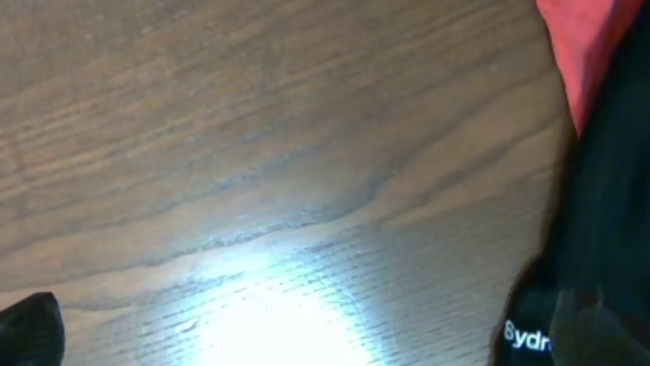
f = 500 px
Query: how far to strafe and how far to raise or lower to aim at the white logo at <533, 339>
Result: Right by 0.116 m, down by 0.119 m
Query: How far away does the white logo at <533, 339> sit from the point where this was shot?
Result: 0.250 m
